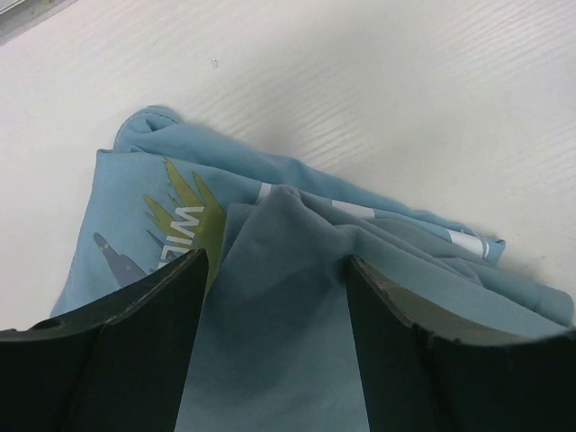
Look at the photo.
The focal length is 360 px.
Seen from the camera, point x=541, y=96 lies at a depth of 186 millimeters.
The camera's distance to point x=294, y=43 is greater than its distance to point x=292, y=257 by 28 millimeters.
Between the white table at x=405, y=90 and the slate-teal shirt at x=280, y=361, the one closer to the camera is the slate-teal shirt.
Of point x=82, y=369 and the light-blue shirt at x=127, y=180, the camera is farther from the light-blue shirt at x=127, y=180.
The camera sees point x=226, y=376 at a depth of 156 millimeters.
